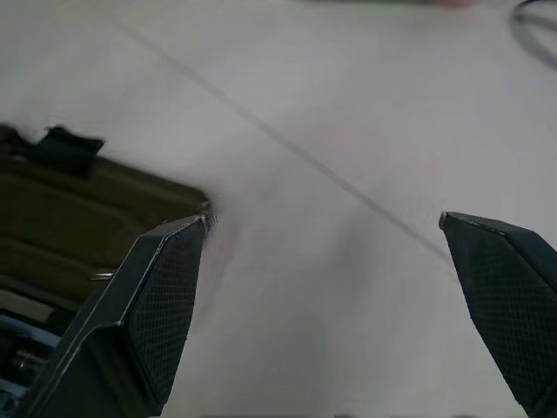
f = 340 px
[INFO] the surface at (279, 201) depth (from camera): 22 centimeters
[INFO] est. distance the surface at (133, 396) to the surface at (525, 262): 8 centimeters
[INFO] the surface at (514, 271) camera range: 7 centimeters
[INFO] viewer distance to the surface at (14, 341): 15 centimeters
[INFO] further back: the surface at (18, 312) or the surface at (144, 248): The surface at (18, 312)
